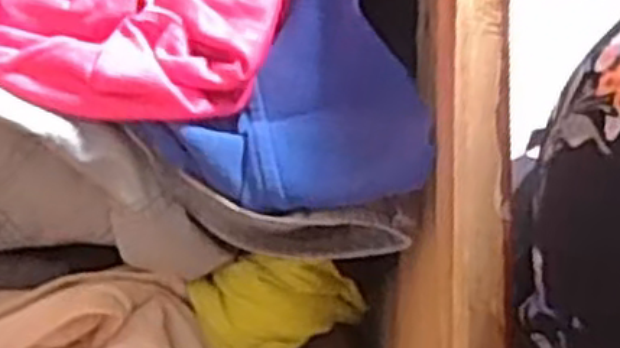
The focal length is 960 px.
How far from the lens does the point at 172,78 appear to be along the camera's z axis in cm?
42.2

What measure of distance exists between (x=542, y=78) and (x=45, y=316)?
4.007 ft

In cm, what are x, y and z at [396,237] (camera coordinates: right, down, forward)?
(3.7, 2.7, 42.0)

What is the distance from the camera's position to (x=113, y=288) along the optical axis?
18.14 inches

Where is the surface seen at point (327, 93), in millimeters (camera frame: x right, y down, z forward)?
(7, -35, 424)

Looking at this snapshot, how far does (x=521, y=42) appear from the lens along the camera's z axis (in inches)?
62.75

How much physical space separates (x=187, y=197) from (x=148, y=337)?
7.6 centimetres

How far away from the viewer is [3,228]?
48.1 centimetres

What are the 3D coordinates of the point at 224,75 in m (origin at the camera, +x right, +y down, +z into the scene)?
(-0.038, -0.043, 0.419)

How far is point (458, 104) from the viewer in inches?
13.85

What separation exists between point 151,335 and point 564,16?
50.08 inches

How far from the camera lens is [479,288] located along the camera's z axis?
33.8 centimetres

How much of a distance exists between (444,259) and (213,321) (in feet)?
0.576

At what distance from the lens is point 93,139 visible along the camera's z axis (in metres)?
0.422

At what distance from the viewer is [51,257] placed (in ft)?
1.646

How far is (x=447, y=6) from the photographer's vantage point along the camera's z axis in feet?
1.200
